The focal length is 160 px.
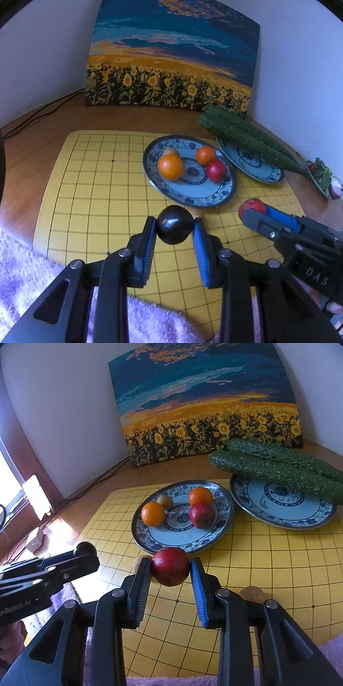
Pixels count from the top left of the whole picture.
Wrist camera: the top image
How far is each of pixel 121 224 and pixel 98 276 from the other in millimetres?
109

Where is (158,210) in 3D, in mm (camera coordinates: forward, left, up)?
(192, 16, -47)

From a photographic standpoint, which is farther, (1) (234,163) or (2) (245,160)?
(2) (245,160)

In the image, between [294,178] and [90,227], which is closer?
[90,227]

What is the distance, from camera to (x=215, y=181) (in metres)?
0.232

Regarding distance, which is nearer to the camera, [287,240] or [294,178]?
[287,240]

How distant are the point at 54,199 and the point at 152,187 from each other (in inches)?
5.22

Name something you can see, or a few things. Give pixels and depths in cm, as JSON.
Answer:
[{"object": "dark plum", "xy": [175, 224], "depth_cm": 10.5}]

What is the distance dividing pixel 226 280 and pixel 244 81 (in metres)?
0.541

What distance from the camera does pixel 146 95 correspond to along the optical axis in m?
0.370

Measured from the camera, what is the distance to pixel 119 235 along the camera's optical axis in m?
0.158

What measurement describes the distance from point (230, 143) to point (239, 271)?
27.9 centimetres

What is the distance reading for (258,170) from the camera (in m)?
0.299

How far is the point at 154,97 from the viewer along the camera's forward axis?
37.9cm

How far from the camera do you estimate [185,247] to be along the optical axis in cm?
16.6

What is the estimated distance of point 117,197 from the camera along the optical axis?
0.625 feet

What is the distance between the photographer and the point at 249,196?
0.812ft

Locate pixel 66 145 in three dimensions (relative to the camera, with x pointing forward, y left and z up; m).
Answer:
(0.228, 0.175, 0.045)
